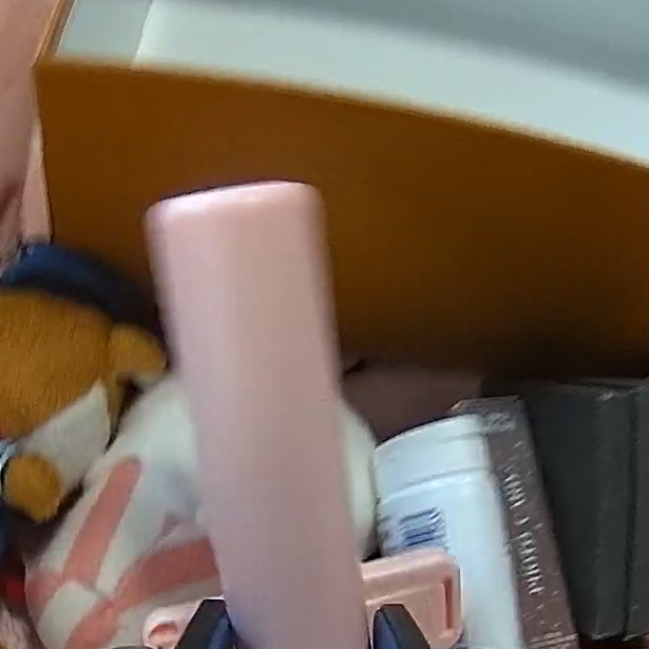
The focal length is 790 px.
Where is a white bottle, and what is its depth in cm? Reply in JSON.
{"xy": [437, 500], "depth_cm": 21.4}
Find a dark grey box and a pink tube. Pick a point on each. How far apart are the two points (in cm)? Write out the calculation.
Dark grey box: pixel (616, 500), depth ~ 22.2 cm
Pink tube: pixel (263, 405), depth ~ 11.3 cm
Gap in the image plane ~ 10.2 cm
Depth gap = 22.2 - 11.3 = 10.9 cm
Distance = sqrt(gap in the image plane**2 + depth gap**2) = sqrt(10.2**2 + 10.9**2) = 14.9 cm
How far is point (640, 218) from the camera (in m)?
0.206
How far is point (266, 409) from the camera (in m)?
0.113
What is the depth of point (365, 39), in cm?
35.3
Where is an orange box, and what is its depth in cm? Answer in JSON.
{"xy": [474, 194], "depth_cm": 20.5}
